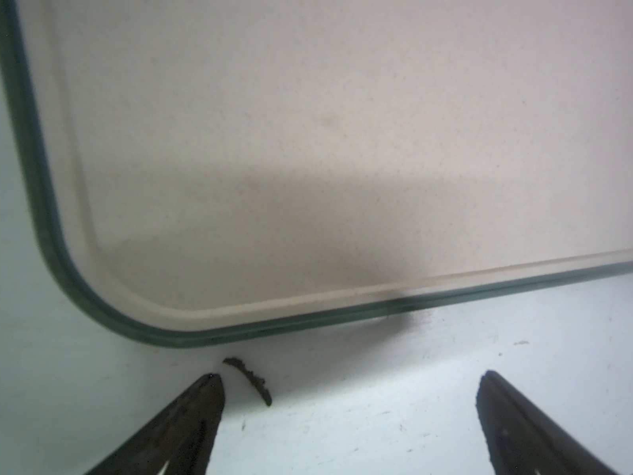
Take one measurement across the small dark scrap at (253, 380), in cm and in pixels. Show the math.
True span ≈ 2.3 cm
Edge pixels: (230, 357), (272, 399)
Apparent span = sqrt((272 - 230)^2 + (399 - 357)^2) = 59 px
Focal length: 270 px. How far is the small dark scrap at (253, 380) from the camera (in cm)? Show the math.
Distance from the camera = focal length * true span / apparent span = 270 * 2.3 / 59 = 10.5 cm
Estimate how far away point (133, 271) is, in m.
0.083
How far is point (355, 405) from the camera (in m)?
0.114
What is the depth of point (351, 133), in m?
0.095
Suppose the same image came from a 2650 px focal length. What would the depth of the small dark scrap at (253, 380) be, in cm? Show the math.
Distance from the camera = focal length * true span / apparent span = 2650 * 2.3 / 59 = 103.3 cm
